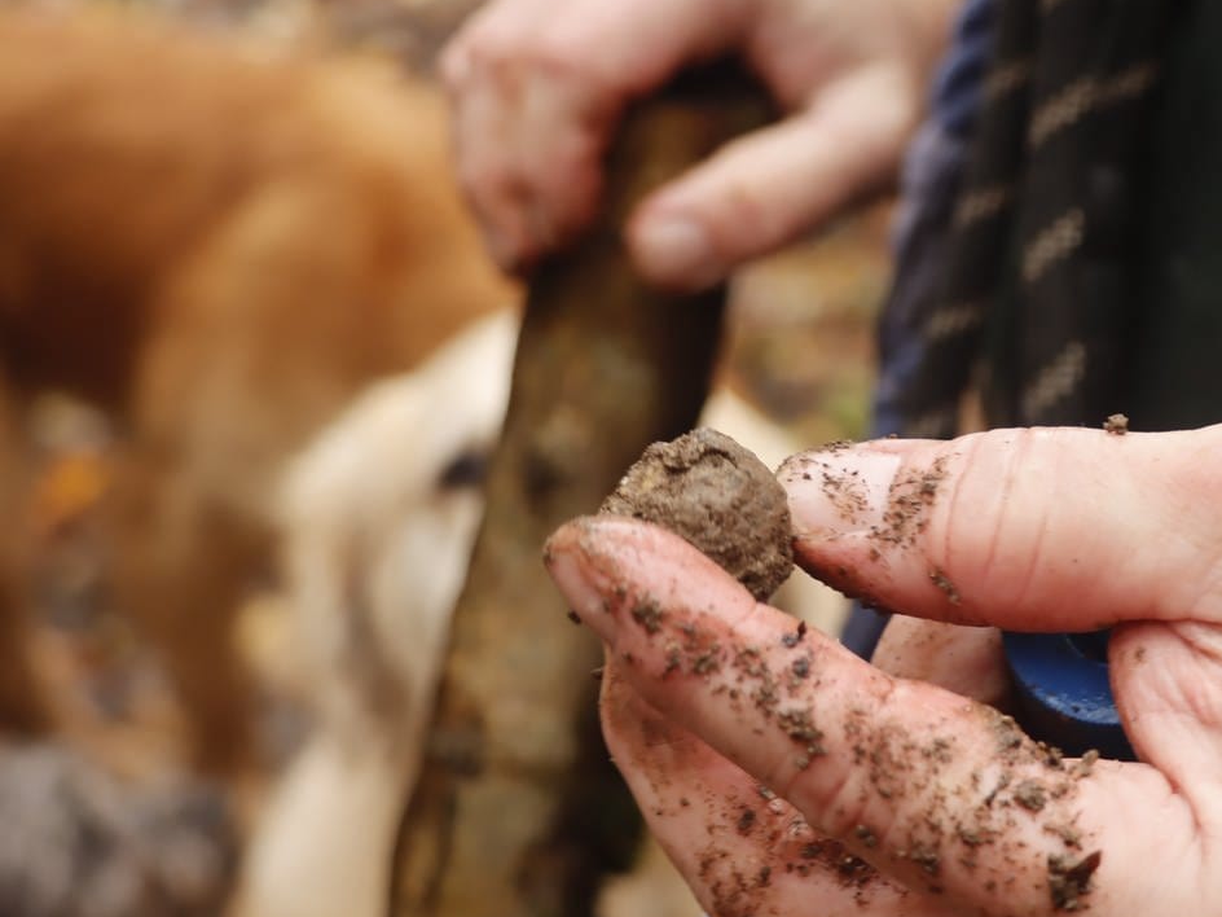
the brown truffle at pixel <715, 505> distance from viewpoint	278 millimeters
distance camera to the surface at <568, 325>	416 millimeters
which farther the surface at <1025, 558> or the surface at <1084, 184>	the surface at <1084, 184>
